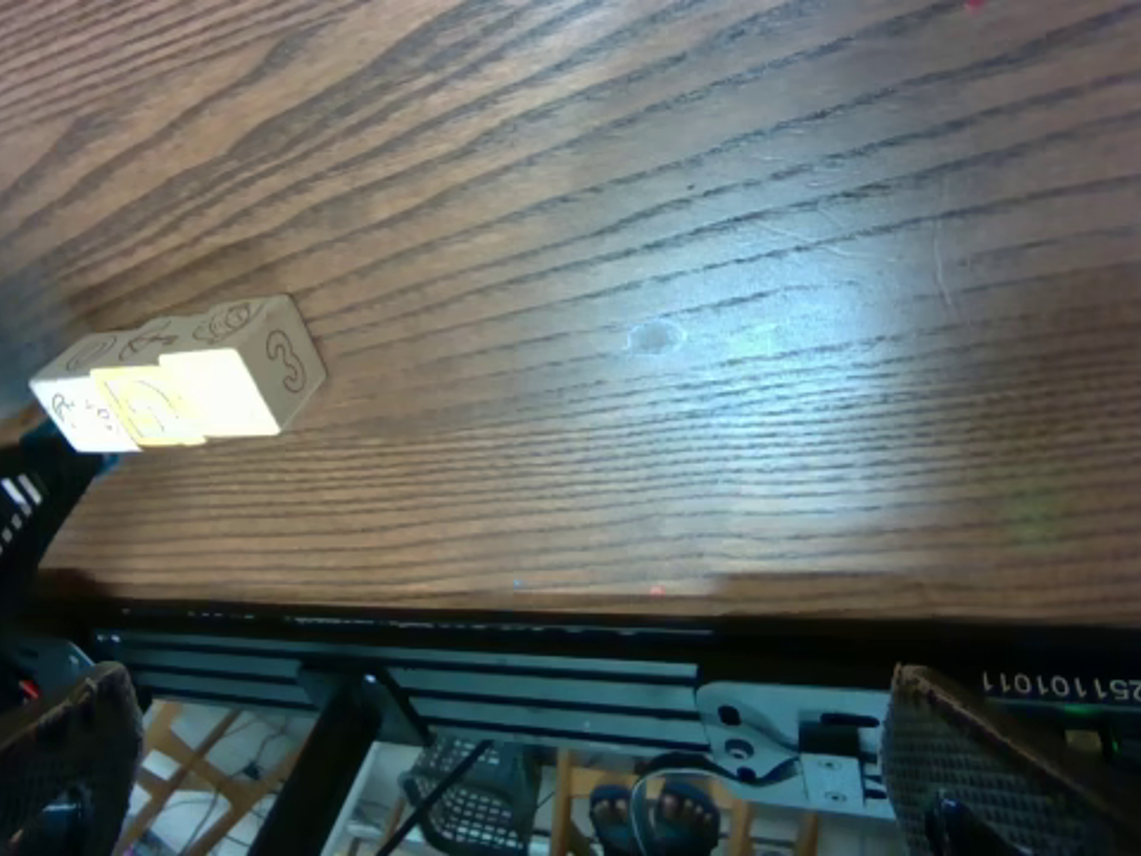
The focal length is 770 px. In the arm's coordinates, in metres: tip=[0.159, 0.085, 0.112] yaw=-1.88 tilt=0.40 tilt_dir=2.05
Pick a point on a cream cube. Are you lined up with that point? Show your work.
Cream cube: pixel (246, 367)
Going straight down, the gripper lands at: (656, 252)
Offset right in the picture ≈ -0.104 m
Offset up in the picture ≈ -0.037 m
Picture right, in the arm's axes = (cos(yaw), sin(yaw)) = (cos(-1.88), sin(-1.88)) = (-0.304, -0.953)
Picture up, in the arm's axes = (-sin(yaw), cos(yaw)) = (0.953, -0.304)
Move = offset right × picture right + offset up × picture up = -0.104 × (-0.304, -0.953) + (-0.037) × (0.953, -0.304) = (-0.004, 0.110) m
Goal = tip + move = (0.159, 0.085) + (-0.004, 0.110) = (0.155, 0.195) m
Distance to move = √((-0.004)² + 0.110²) = 0.110 m
Lined up (within 0.02 m)? 0.110 ≥ 0.02, so no
